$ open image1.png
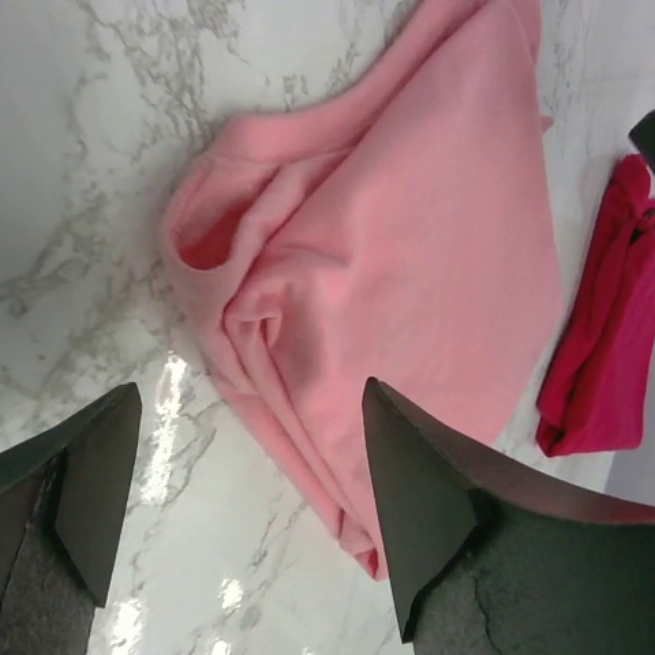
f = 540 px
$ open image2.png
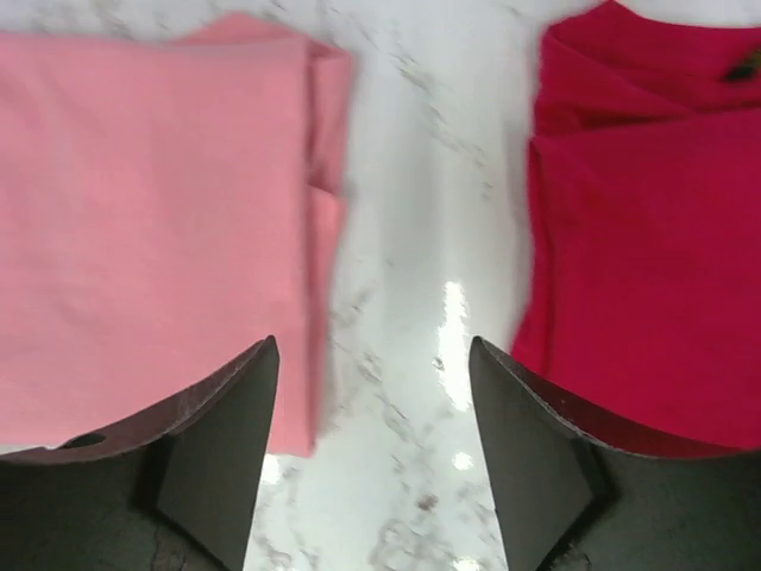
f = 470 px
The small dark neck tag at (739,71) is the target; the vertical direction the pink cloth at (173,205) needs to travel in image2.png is up.
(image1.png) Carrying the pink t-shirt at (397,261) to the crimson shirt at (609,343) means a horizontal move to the right in the frame.
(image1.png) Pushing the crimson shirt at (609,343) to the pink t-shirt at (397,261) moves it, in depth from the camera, closer
